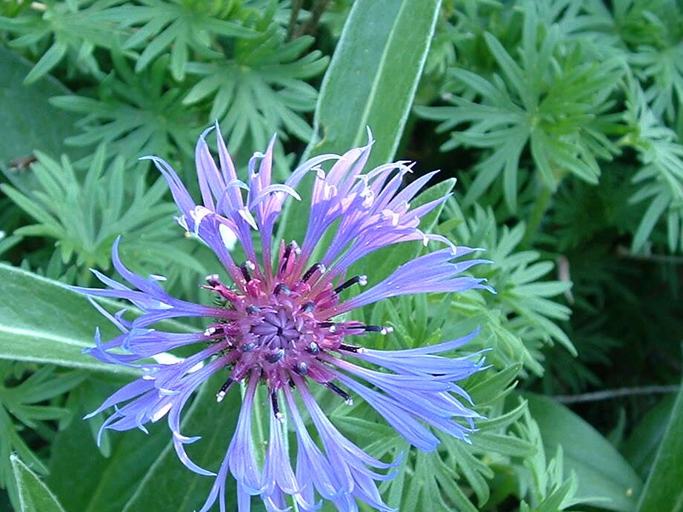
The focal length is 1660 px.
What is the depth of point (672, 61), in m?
0.322
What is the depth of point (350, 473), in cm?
23.4
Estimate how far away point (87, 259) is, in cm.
27.4
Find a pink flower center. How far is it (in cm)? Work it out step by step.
Location: (281, 323)
Opposite edges: (217, 321), (385, 328)
Size in pixels = sqrt((385 - 217)**2 + (328 - 321)**2) = 168 px
Actual size ~ 2.5 cm
Depth = focal length * actual size / size in pixels = 1660 * 2.5 / 168 = 24.7 cm
